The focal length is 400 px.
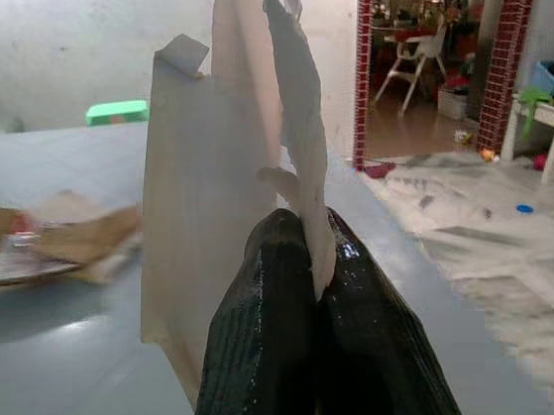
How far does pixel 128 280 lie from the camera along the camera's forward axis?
34.1cm

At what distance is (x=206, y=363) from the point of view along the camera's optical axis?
6.4cm

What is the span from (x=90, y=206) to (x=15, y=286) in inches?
4.86

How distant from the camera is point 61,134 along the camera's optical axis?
85.3 cm

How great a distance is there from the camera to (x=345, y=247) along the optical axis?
0.231 ft

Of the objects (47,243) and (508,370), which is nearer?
(508,370)

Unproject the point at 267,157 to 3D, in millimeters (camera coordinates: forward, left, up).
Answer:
(125, 3, 15)

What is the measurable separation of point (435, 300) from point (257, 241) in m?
0.274

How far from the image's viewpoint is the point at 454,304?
0.304 metres

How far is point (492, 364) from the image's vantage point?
0.833 feet

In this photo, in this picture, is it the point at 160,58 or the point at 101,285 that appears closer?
the point at 160,58

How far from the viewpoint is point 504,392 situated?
0.777 ft

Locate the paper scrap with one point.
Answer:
[214, 160]

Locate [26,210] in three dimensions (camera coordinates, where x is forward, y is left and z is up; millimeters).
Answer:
(471, 302, -4)

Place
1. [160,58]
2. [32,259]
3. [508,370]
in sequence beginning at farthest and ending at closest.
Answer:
[32,259]
[508,370]
[160,58]

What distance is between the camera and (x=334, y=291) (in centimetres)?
6.3

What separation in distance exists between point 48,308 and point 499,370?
32.2 cm

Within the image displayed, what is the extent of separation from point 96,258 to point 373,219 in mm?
268
